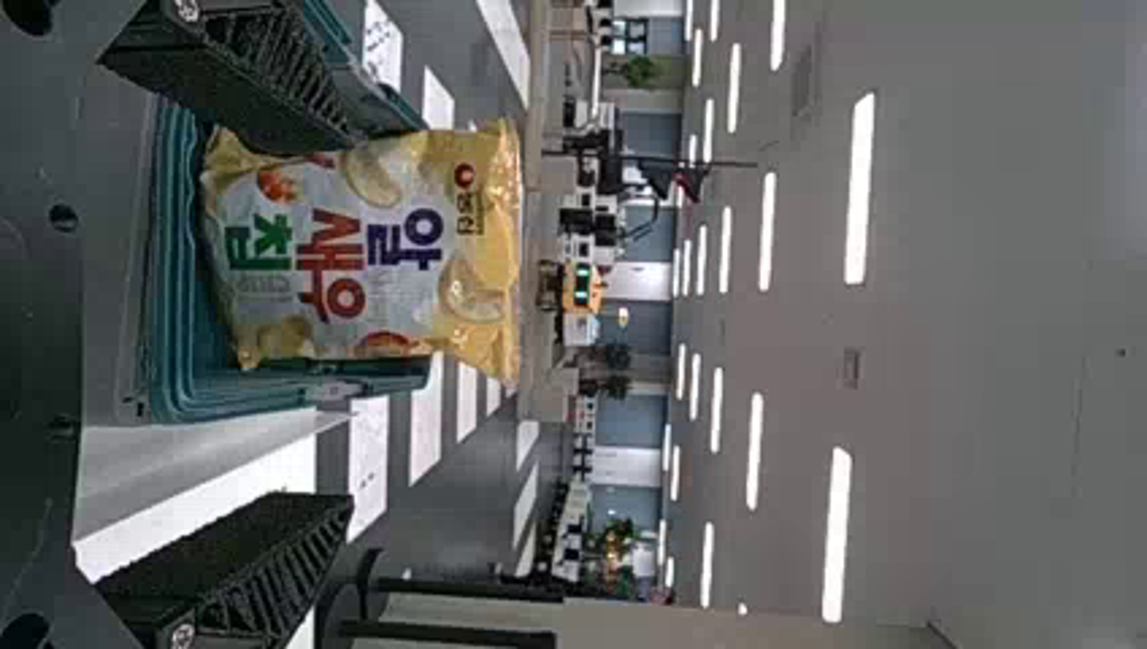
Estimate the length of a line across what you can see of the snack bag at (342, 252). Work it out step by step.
True size ≈ 21.5 cm
Opposite edges: (212, 252), (518, 252)
Apparent size = 518 − 212 = 306 px
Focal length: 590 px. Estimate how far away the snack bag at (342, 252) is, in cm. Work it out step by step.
Distance = focal length × true size / apparent size = 590 × 21.5 / 306 = 41.5 cm
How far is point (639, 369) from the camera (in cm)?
1342.1
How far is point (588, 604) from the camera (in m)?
2.945
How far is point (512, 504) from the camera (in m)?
6.624
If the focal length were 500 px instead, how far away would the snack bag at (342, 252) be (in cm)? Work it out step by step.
Distance = focal length × true size / apparent size = 500 × 21.5 / 306 = 35.1 cm
